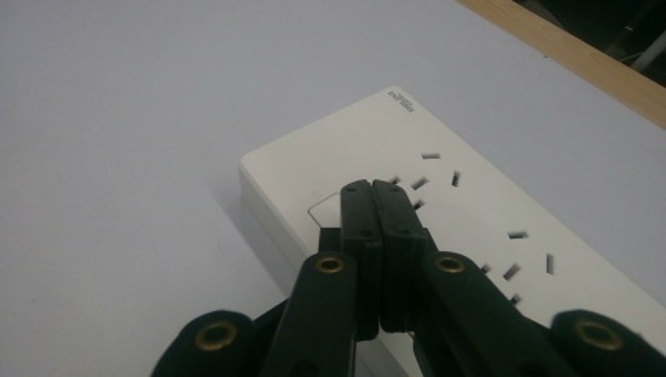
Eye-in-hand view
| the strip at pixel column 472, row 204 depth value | 13cm |
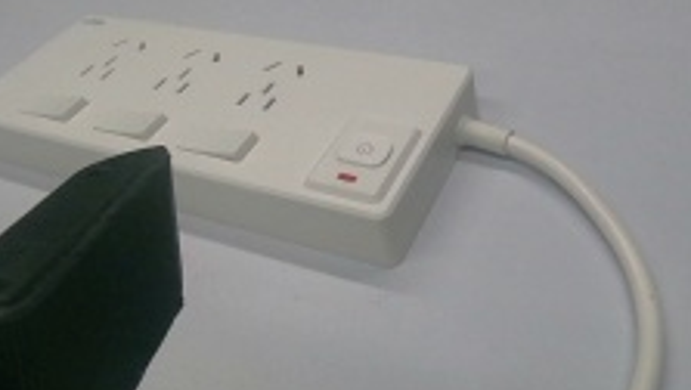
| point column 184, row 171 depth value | 25cm |
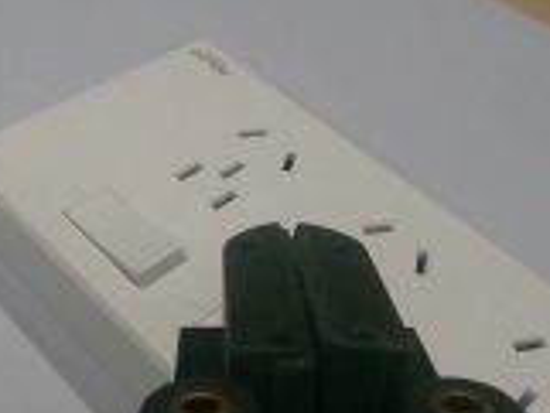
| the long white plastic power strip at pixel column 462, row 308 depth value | 17cm |
